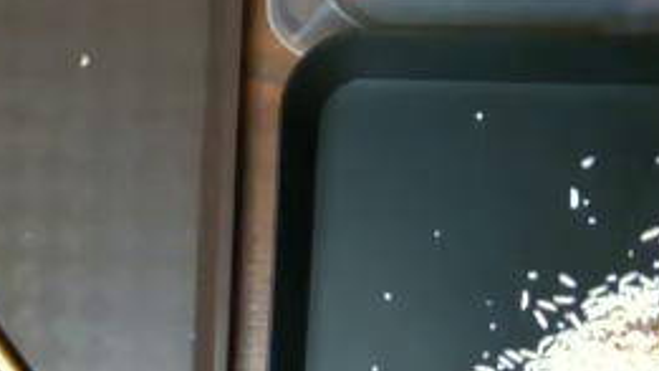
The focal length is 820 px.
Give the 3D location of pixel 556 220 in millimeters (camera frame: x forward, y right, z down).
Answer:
(289, 74, 13)

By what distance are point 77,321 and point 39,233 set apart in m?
0.036

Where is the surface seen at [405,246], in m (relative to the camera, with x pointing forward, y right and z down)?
(0.291, 0.025, 0.021)

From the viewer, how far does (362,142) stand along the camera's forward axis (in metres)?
0.292

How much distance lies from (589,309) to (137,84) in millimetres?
175

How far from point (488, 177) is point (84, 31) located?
153 millimetres

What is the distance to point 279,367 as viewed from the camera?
0.938 ft

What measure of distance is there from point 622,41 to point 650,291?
0.082 metres

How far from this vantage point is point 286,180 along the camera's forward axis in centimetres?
29.0

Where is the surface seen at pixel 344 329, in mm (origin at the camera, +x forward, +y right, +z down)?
(291, 5, 51)

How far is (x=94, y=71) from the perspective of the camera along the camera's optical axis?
0.972 ft

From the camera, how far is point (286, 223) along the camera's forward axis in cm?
29.0

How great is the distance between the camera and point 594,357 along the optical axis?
28.7 centimetres

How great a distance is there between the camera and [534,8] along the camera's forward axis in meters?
0.279

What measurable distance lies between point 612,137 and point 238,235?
0.422ft

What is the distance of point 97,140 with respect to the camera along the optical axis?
0.971ft

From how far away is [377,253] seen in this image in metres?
0.291

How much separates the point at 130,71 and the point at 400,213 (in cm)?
10.9
